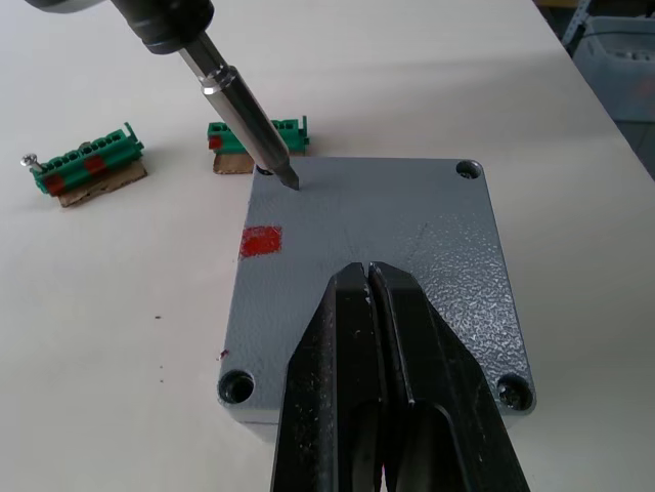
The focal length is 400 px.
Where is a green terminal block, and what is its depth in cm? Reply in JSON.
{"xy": [110, 153], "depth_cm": 19.1}
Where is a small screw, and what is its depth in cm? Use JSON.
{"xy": [28, 161], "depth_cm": 17.3}
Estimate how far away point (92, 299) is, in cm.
16.5
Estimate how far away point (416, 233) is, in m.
0.112
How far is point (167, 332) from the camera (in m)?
0.157
